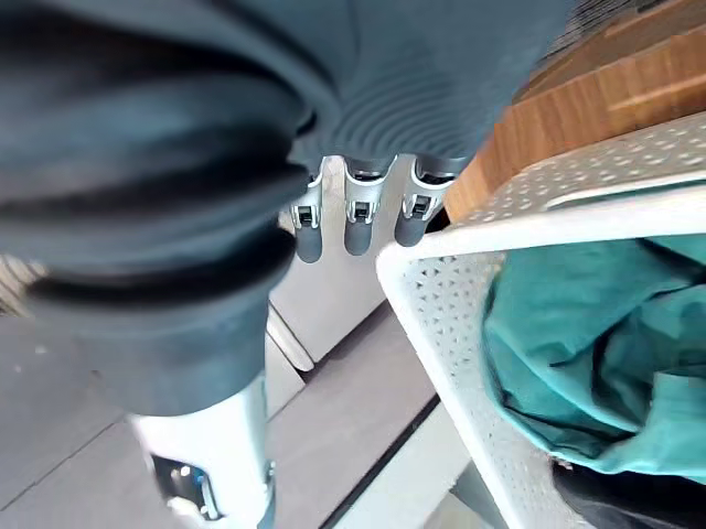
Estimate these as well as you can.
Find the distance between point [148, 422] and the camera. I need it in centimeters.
6.8 centimeters
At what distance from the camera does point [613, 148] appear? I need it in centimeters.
22.3 centimeters
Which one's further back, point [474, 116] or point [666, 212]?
point [666, 212]
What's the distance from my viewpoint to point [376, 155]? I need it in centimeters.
8.4 centimeters
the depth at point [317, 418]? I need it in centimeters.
41.4 centimeters
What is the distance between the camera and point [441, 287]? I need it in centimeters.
24.9 centimeters
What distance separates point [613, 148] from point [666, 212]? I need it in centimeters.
12.9 centimeters
